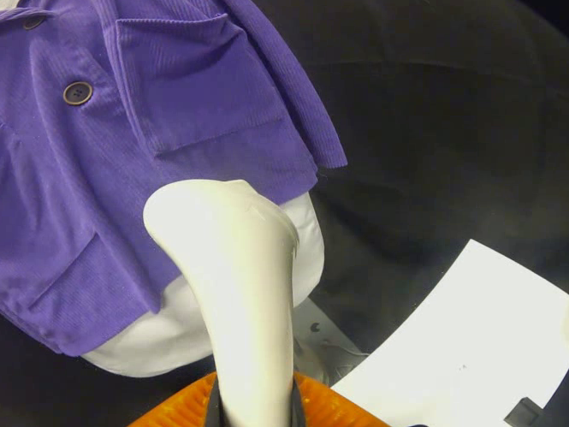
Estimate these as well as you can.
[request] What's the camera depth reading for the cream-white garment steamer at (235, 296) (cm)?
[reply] Its depth is about 11.4cm.
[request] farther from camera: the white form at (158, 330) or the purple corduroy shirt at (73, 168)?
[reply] I'd go with the white form.
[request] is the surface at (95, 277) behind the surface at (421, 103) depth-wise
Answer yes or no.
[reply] No
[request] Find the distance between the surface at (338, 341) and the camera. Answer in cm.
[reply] Close to 107.9cm.
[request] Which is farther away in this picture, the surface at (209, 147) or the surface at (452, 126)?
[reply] The surface at (452, 126) is further away.
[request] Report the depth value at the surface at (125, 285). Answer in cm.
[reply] Estimated at 20.7cm.
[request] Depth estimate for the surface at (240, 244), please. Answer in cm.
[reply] 12.2cm or so.
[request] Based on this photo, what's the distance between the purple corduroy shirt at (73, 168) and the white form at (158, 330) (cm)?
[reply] Looks like 20.1cm.
